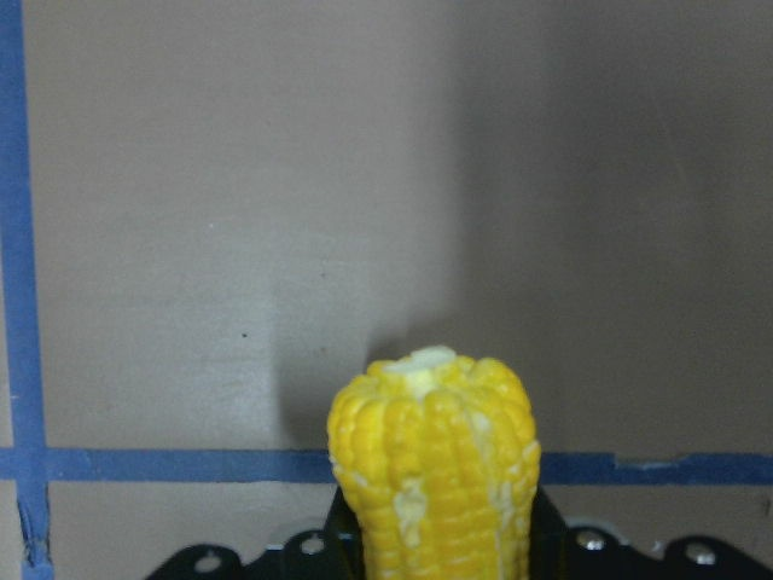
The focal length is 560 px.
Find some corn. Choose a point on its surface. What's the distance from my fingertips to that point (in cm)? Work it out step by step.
Where the fingertips would meet: pixel (433, 493), depth ≈ 16.0 cm
Corn: pixel (433, 446), depth ≈ 11.3 cm
Forward = object depth - fingertip depth = 11.3 - 16.0 = -4.7 cm
Right of the fingertips ≈ -0.4 cm
Down from the fingertips ≈ -2.6 cm
Distance = √(forward² + right² + down²) = √((-4.7)² + (-0.4)² + (-2.6)²) = 5.4 cm
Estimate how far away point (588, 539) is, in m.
0.11
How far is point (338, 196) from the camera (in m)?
0.16
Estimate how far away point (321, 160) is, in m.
0.16
